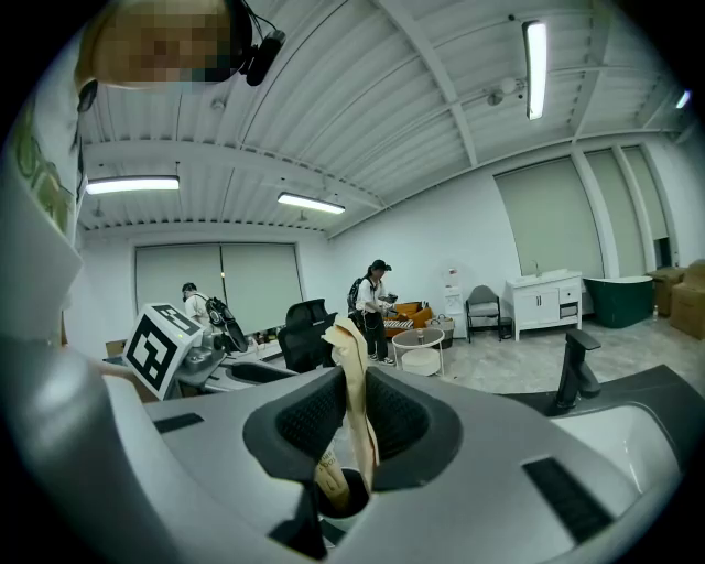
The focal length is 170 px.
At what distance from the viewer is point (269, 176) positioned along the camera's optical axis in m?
2.095

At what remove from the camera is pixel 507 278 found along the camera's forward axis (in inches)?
87.80

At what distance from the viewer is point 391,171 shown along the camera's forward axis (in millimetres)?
2572

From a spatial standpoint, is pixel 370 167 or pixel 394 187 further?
pixel 394 187

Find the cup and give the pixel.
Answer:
(344, 496)

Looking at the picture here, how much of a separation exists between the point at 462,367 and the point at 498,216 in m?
2.498

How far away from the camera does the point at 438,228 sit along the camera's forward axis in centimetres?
295.9

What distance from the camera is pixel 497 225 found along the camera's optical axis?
2247 millimetres

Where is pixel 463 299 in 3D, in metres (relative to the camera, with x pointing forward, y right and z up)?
(2.780, 1.985, -0.248)

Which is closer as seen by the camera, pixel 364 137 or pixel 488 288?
pixel 364 137

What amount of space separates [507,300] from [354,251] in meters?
3.551

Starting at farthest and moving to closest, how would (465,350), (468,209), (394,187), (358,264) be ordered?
1. (358,264)
2. (394,187)
3. (468,209)
4. (465,350)

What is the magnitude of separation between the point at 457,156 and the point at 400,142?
1.220 m

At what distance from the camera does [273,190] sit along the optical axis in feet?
8.077

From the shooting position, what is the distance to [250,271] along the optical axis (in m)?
3.471

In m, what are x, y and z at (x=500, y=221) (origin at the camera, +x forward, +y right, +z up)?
(2.201, 2.445, 1.077)

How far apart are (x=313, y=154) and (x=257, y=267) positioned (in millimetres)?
2761

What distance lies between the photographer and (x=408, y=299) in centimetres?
356.3
